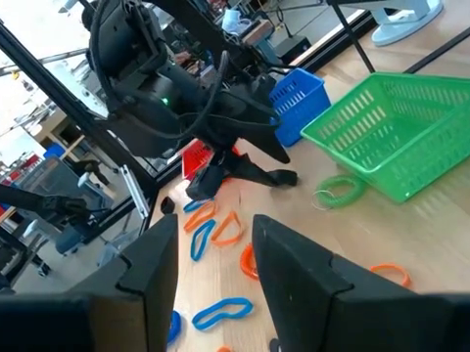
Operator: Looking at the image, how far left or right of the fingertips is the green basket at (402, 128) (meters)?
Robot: right: 0.227 meters
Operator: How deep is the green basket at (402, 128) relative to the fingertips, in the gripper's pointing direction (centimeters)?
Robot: around 25.3 centimeters
